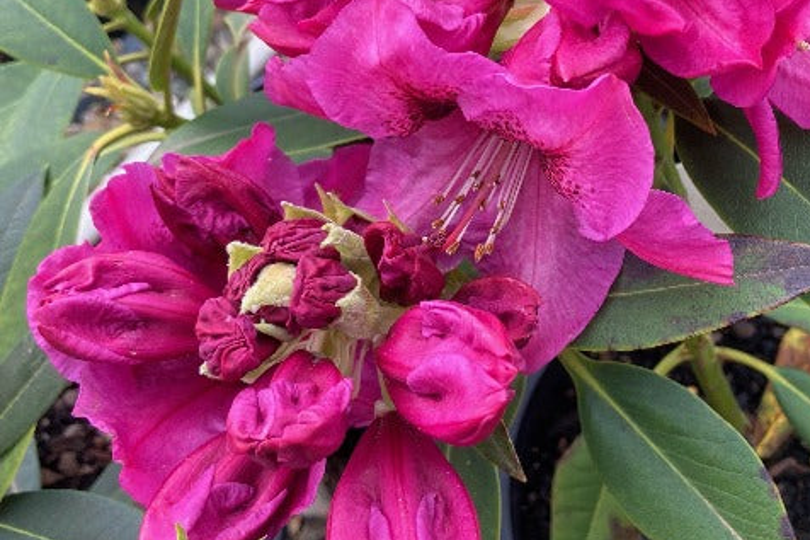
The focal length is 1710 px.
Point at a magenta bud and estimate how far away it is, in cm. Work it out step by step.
Location: (118, 307)
Edges: (34, 304), (198, 310)
Apparent size = sqrt((198 - 34)^2 + (310 - 304)^2) = 164 px
True size ≈ 3.4 cm
Depth = focal length * true size / apparent size = 1710 * 3.4 / 164 = 35.5 cm
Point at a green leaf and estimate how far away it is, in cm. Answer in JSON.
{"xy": [703, 302], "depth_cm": 38.7}
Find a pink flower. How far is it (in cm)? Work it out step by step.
Location: (499, 164)
Edges: (315, 48), (727, 280)
Apparent size = sqrt((727 - 315)^2 + (280 - 48)^2) = 473 px
True size ≈ 10.0 cm
Depth = focal length * true size / apparent size = 1710 * 10.0 / 473 = 36.2 cm
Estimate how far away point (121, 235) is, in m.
0.37
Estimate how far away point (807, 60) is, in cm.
39.1
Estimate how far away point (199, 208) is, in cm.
36.4
